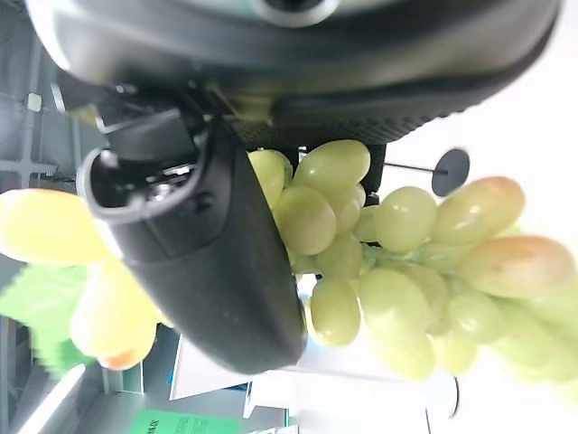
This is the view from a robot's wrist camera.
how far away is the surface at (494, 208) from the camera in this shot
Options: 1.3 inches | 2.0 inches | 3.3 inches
3.3 inches
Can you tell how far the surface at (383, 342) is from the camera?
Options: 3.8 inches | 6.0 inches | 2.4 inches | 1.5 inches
3.8 inches
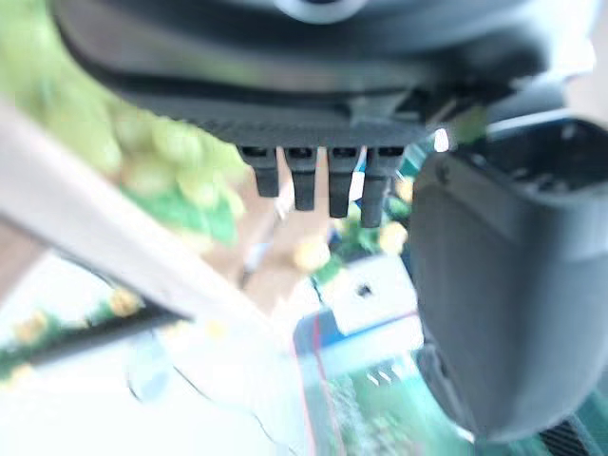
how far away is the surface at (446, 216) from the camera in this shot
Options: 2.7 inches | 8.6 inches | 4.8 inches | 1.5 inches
2.7 inches
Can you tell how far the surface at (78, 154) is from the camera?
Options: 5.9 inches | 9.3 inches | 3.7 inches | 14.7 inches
5.9 inches
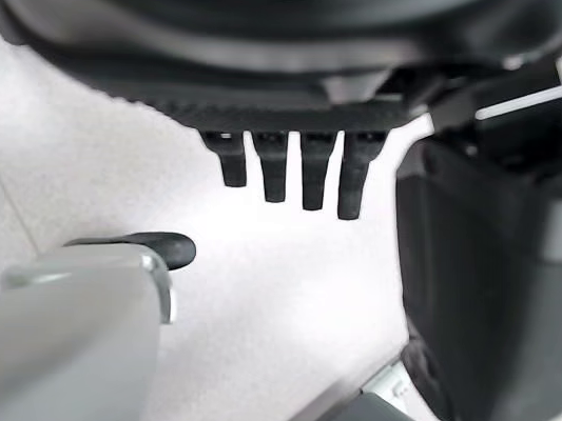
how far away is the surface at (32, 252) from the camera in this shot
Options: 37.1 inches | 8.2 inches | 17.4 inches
17.4 inches
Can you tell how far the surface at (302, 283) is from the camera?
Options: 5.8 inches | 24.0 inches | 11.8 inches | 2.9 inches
24.0 inches
